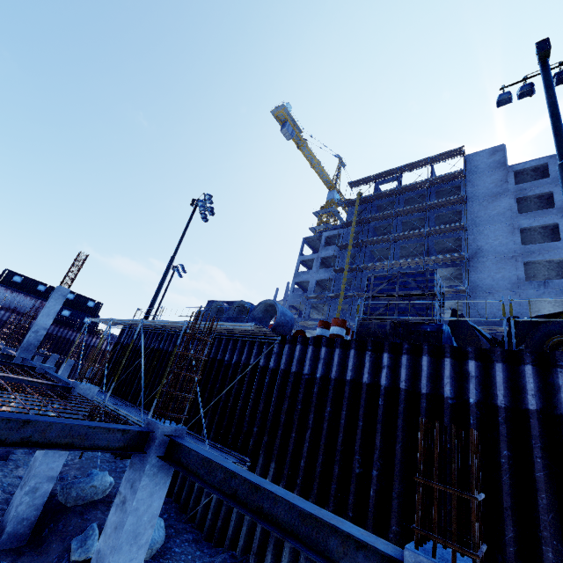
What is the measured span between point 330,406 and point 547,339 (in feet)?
22.9

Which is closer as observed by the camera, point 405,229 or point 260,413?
point 260,413

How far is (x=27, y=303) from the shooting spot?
117 feet

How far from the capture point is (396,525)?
609 cm

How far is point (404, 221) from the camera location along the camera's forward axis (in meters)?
38.3

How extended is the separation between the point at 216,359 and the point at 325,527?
377 inches

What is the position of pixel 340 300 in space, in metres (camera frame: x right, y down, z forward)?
(7.48, 2.38, 35.44)

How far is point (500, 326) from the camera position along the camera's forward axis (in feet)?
81.7

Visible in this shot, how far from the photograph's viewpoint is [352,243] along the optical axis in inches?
1534

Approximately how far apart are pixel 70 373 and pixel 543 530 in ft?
150

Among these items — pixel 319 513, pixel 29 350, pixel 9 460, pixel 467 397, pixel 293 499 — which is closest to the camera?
pixel 319 513

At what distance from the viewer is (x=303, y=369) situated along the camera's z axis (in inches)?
367

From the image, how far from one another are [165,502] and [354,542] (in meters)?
9.60

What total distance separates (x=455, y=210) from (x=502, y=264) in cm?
914

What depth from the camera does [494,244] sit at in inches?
1179

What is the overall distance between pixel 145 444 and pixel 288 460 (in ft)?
14.6

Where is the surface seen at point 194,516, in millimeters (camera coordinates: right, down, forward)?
(-2869, 7791, 9320)

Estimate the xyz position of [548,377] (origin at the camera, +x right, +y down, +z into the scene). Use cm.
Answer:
(550, 198, 580)

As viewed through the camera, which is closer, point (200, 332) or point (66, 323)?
point (200, 332)

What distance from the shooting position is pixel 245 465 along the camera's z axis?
8.80 m

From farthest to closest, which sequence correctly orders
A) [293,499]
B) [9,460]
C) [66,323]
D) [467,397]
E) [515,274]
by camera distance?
[66,323], [515,274], [9,460], [467,397], [293,499]

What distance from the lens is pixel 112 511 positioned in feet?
16.7
